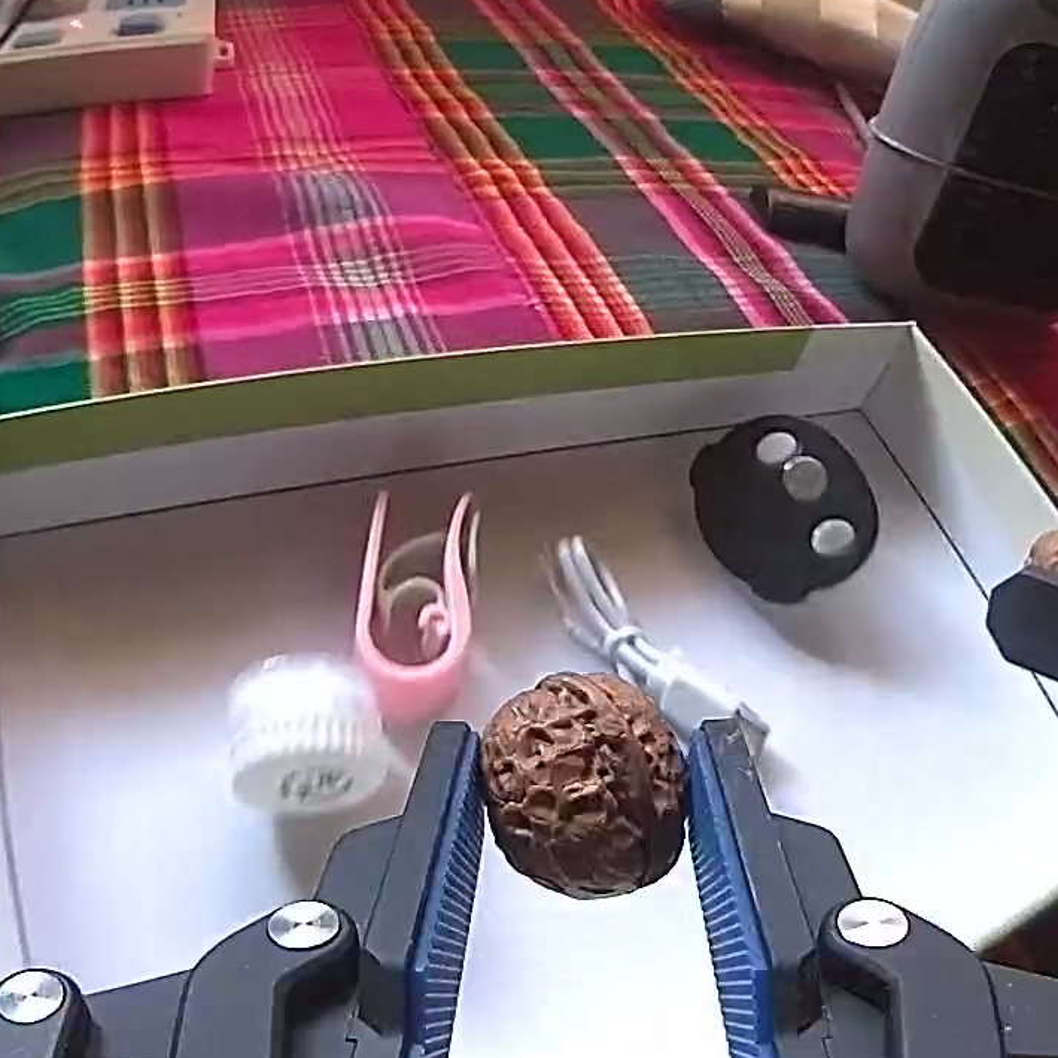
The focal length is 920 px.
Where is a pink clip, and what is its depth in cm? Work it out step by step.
Pixel: (413, 631)
Opposite edges: (358, 605), (471, 612)
Span in pixels = sqrt((471 - 358)**2 + (612 - 605)**2) = 113 px
True span ~ 2.2 cm
Distance from the camera = focal length * true span / span in pixels = 920 * 2.2 / 113 = 17.9 cm
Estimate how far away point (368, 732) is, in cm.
14.5
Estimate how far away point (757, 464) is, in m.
0.210
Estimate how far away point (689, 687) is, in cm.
17.5
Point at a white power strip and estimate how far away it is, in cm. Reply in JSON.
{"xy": [148, 37], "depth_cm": 27.7}
